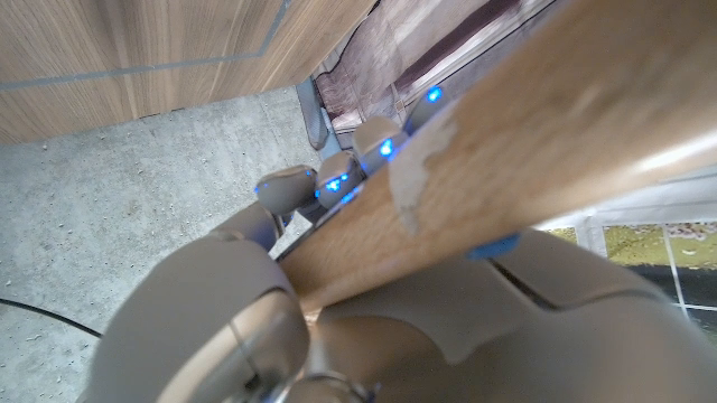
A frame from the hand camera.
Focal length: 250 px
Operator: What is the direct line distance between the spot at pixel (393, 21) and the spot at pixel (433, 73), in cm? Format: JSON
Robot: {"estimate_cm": 15.5}
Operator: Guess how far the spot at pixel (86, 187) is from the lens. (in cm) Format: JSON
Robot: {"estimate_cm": 55.6}
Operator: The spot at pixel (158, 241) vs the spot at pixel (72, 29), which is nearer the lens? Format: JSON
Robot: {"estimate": "spot at pixel (72, 29)"}
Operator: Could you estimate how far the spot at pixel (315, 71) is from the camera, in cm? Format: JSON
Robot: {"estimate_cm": 85.7}
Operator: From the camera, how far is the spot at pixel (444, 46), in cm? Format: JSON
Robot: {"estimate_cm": 53.6}
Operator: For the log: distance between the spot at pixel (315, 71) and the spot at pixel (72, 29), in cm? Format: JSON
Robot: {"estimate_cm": 62.1}
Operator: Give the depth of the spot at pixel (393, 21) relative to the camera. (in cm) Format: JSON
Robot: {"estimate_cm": 60.0}
